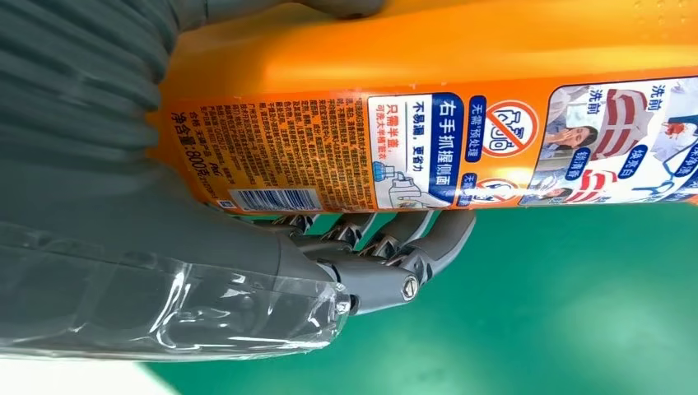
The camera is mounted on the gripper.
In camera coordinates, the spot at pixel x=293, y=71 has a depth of 10.1cm.
